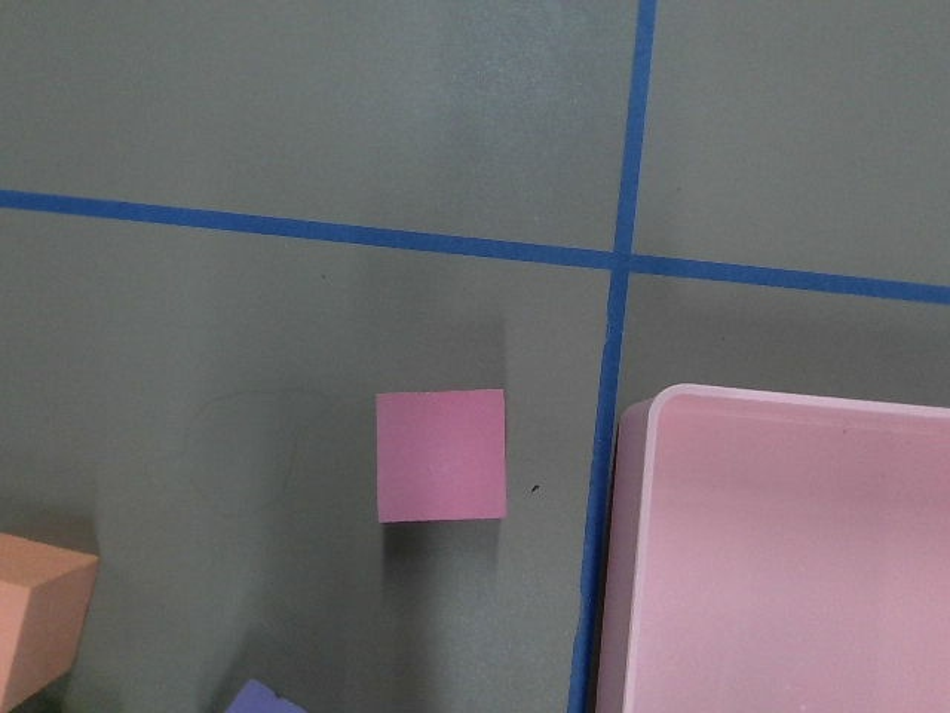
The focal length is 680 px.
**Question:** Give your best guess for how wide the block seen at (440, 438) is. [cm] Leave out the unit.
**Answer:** 5.9

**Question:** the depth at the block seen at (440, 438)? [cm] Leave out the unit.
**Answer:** 32.1

